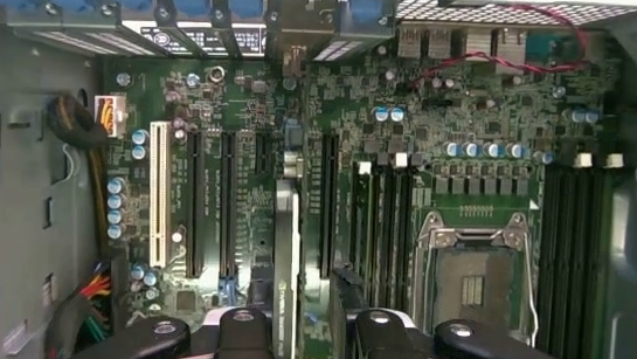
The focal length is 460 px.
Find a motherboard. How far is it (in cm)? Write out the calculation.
Position in the image: (390, 164)
Edge pixels: (111, 243), (544, 197)
Span in the image = √((544 - 111)² + (243 - 197)²) = 435 px
Real span ≈ 27.5 cm
Depth = focal length · real span / span in the image = 460 · 27.5 / 435 = 29.1 cm
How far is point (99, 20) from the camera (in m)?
0.168
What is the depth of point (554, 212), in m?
0.290
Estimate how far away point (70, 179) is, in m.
0.247
